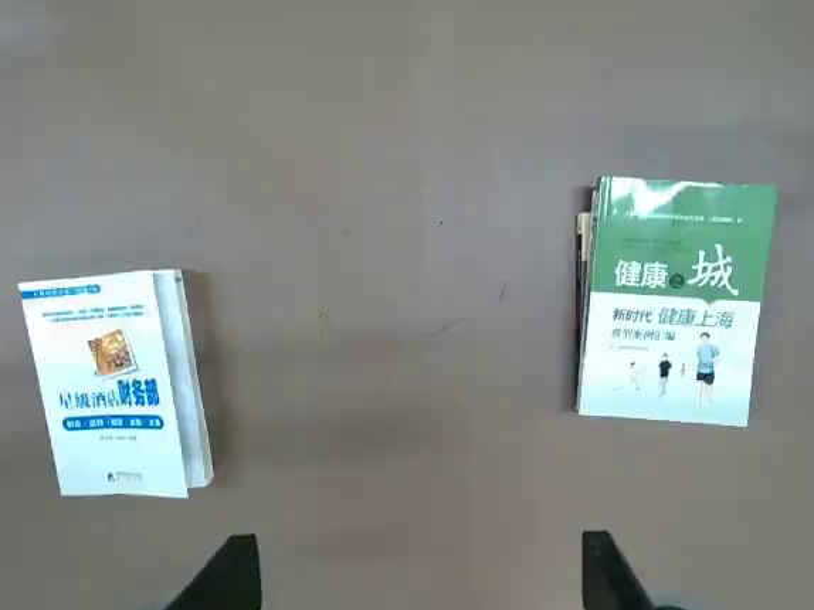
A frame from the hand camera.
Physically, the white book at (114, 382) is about 23.6 centimetres in length.
